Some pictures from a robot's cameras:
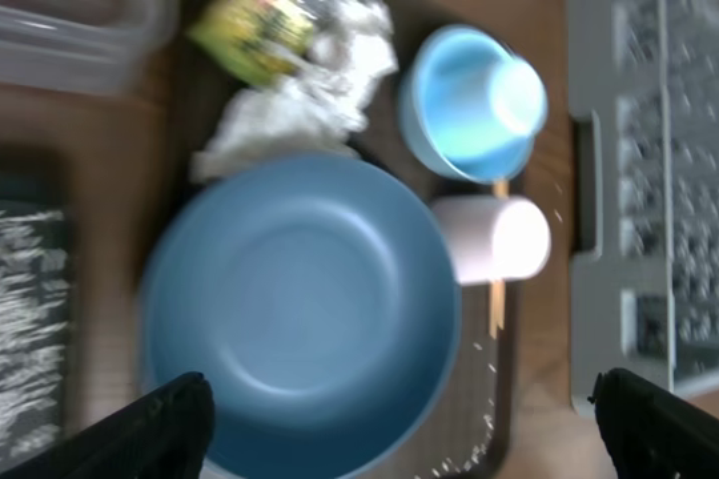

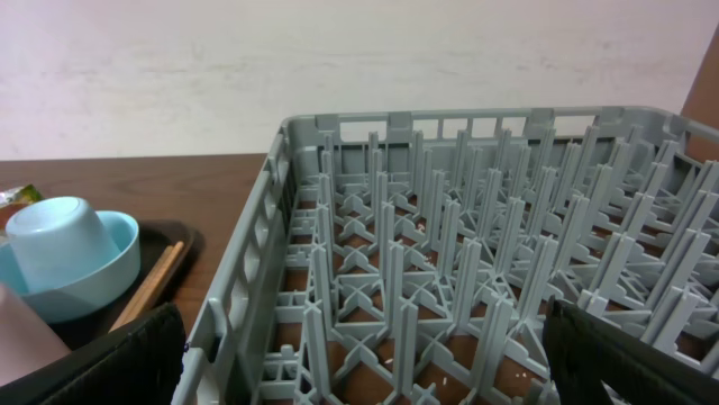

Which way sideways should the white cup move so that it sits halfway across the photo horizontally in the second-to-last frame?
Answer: Left
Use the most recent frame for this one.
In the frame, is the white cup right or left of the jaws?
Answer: Left
